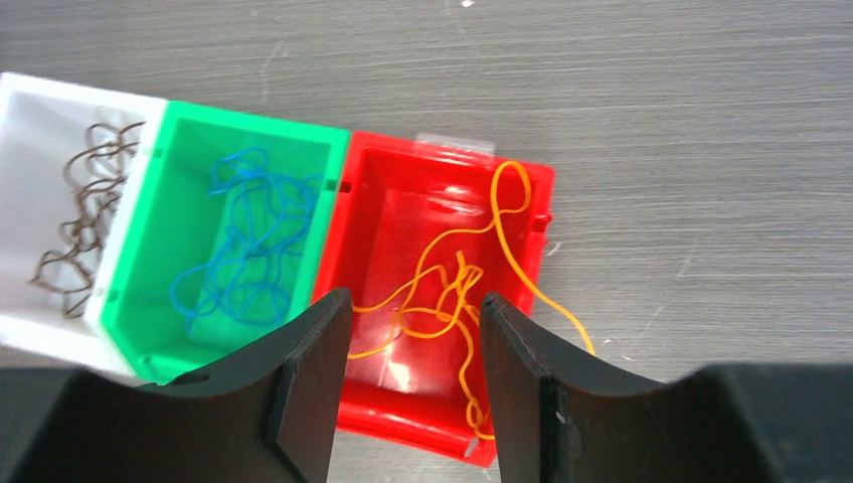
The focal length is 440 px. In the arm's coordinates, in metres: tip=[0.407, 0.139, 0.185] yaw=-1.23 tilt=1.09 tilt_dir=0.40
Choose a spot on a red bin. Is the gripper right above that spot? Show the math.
Red bin: at (422, 424)
Spot straight below the gripper: (439, 321)
Error right in the picture ≈ -0.007 m
Error up in the picture ≈ -0.062 m
Picture right, in the arm's axes = (cos(yaw), sin(yaw)) = (cos(-1.23), sin(-1.23)) = (0.334, -0.942)
Picture up, in the arm's axes = (-sin(yaw), cos(yaw)) = (0.942, 0.334)
Move = error right × picture right + error up × picture up = -0.007 × (0.334, -0.942) + (-0.062) × (0.942, 0.334) = (-0.061, -0.014) m
New position = tip + move = (0.407, 0.139) + (-0.061, -0.014) = (0.346, 0.125) m
Length of the move = √((-0.061)² + (-0.014)²) = 0.063 m
Lined up (within 0.02 m)? 0.063 ≥ 0.02, so no
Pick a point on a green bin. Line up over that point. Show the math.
Green bin: at (182, 132)
Spot straight below the gripper: (439, 321)
Error right in the picture ≈ -0.155 m
Error up in the picture ≈ 0.113 m
Picture right, in the arm's axes = (cos(yaw), sin(yaw)) = (cos(-1.23), sin(-1.23)) = (0.334, -0.942)
Picture up, in the arm's axes = (-sin(yaw), cos(yaw)) = (0.942, 0.334)
Move = error right × picture right + error up × picture up = -0.155 × (0.334, -0.942) + 0.113 × (0.942, 0.334) = (0.055, 0.184) m
New position = tip + move = (0.407, 0.139) + (0.055, 0.184) = (0.462, 0.323) m
Length of the move = √(0.055² + 0.184²) = 0.192 m
Lined up to begin with (within 0.02 m)? 0.192 ≥ 0.02, so no
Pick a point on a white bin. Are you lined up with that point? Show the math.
White bin: at (31, 112)
Spot straight below the gripper: (439, 321)
Error right in the picture ≈ -0.273 m
Error up in the picture ≈ 0.138 m
Picture right, in the arm's axes = (cos(yaw), sin(yaw)) = (cos(-1.23), sin(-1.23)) = (0.334, -0.942)
Picture up, in the arm's axes = (-sin(yaw), cos(yaw)) = (0.942, 0.334)
Move = error right × picture right + error up × picture up = -0.273 × (0.334, -0.942) + 0.138 × (0.942, 0.334) = (0.039, 0.303) m
New position = tip + move = (0.407, 0.139) + (0.039, 0.303) = (0.446, 0.442) m
Length of the move = √(0.039² + 0.303²) = 0.305 m
Lined up (within 0.02 m)? 0.305 ≥ 0.02, so no
